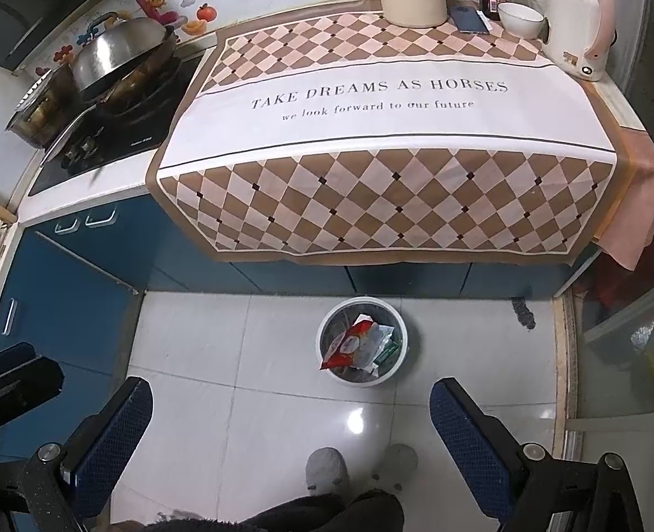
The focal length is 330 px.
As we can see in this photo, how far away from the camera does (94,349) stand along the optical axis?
1.11m

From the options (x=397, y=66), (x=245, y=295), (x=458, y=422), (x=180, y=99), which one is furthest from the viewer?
(x=245, y=295)

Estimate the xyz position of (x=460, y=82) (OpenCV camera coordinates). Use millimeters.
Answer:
(243, -326, 496)

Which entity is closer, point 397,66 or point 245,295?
point 397,66

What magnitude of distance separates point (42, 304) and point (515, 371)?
166.7cm

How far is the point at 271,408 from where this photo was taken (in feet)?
3.62

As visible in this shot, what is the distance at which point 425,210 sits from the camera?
1.891ft

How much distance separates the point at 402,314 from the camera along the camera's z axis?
1134 millimetres

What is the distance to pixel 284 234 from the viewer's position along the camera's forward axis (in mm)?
693

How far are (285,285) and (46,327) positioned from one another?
910 millimetres

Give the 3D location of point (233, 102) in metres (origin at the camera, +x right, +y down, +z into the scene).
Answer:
(-0.185, -0.345, 0.620)

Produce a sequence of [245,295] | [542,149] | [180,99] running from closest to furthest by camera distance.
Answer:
[542,149]
[180,99]
[245,295]

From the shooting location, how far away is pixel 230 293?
132.3 cm

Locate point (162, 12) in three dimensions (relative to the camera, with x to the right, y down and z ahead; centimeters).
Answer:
(-46.6, -78.8, 70.4)

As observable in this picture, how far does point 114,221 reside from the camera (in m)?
0.76

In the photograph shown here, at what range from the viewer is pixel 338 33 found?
0.66 metres

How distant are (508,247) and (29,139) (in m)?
1.37

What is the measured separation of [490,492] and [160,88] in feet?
2.99

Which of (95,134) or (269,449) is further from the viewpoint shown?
(269,449)

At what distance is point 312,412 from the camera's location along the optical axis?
1.07 m

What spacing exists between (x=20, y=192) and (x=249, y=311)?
41.61 inches

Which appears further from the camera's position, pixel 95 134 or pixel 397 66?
pixel 95 134

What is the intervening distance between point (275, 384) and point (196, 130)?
886mm
